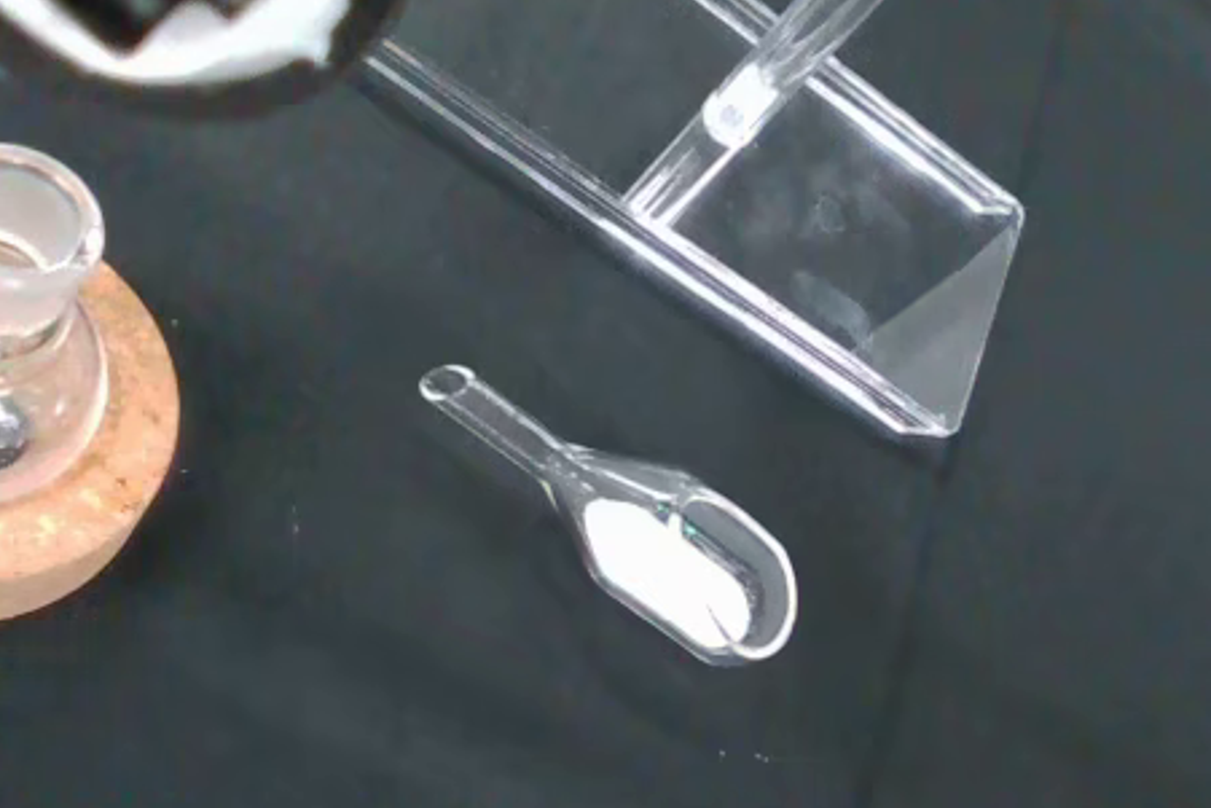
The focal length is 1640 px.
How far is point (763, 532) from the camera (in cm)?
40.6
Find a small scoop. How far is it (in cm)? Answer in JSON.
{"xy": [675, 551], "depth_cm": 40.3}
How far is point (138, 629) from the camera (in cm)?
34.2
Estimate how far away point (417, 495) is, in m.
0.384
